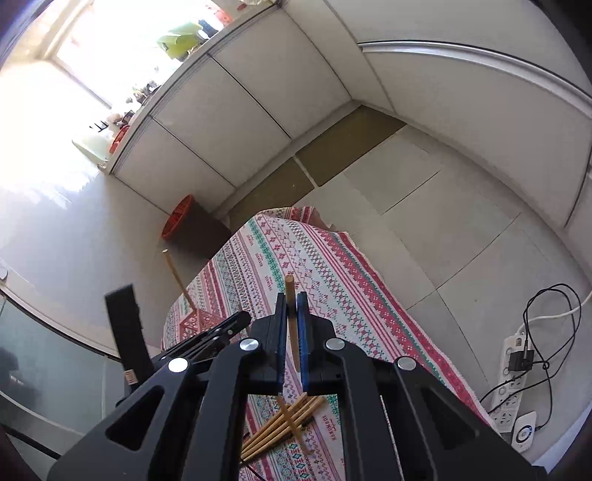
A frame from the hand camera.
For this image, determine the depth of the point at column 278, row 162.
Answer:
1200 mm
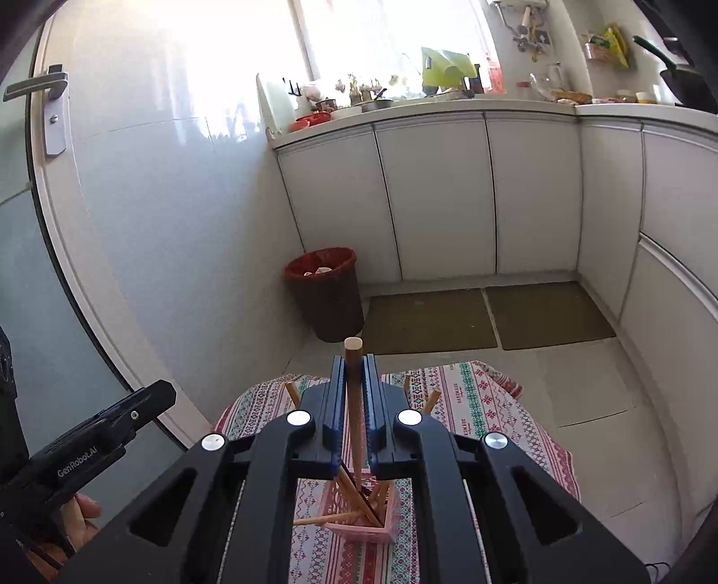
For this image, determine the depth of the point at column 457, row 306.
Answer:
1069 mm
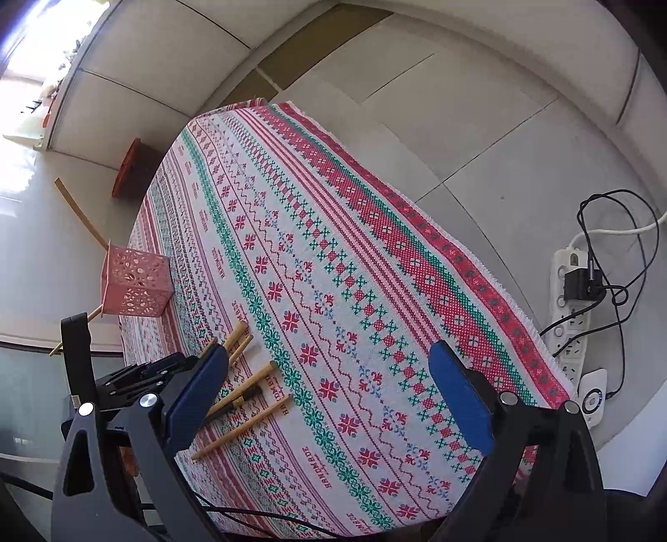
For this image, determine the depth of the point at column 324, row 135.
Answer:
234 mm
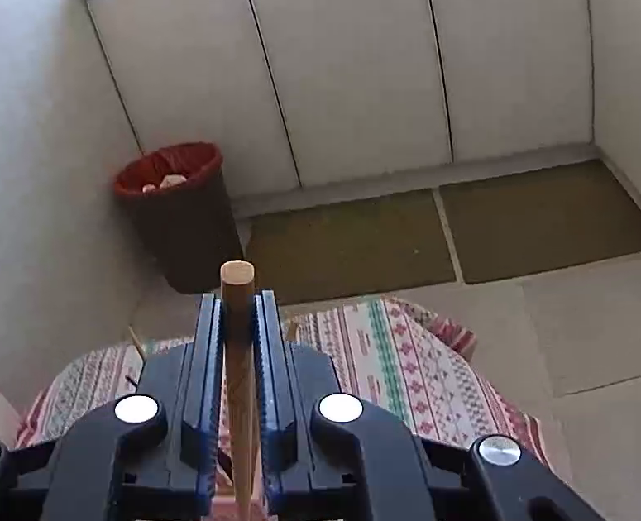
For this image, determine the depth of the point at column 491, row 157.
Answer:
1265 mm
